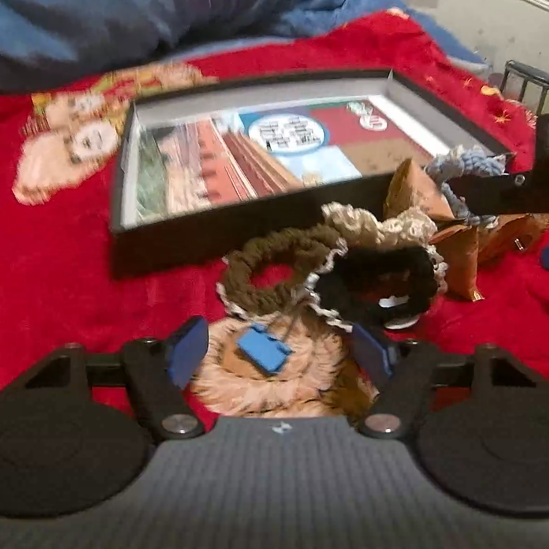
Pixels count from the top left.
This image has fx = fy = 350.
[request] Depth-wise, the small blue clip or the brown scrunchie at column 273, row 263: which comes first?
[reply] The small blue clip is closer.
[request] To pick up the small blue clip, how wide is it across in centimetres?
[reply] Roughly 1.7cm.
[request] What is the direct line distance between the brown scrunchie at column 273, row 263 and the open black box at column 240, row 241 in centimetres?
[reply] The distance is about 2.6cm.
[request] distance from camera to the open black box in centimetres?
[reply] Around 21.8cm.
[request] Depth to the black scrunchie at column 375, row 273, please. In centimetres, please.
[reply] I'd estimate 18.4cm.
